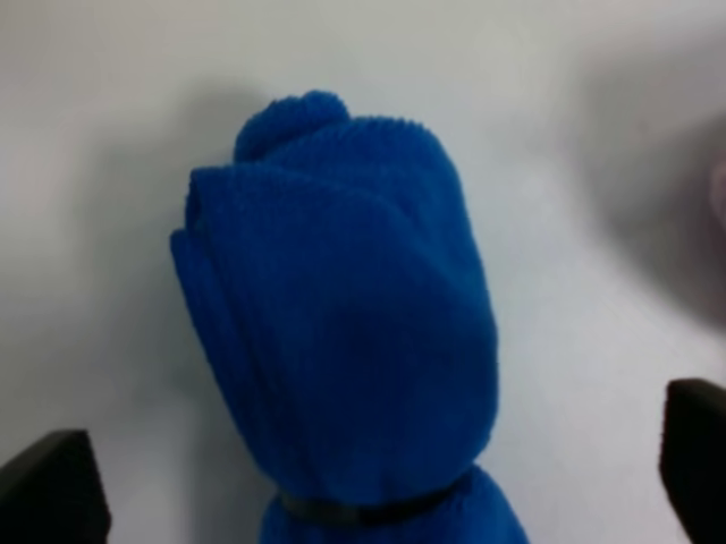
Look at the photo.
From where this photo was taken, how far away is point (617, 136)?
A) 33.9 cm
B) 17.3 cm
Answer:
B)
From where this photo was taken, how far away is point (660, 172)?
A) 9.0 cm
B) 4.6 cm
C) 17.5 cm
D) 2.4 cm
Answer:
C)
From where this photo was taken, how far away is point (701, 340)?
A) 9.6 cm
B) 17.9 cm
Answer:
B)
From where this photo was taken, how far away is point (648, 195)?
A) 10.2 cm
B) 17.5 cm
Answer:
B)
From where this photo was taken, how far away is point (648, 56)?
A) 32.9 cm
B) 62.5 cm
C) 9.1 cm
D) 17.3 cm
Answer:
D)
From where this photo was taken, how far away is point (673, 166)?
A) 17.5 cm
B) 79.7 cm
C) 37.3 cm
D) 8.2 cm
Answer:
A)
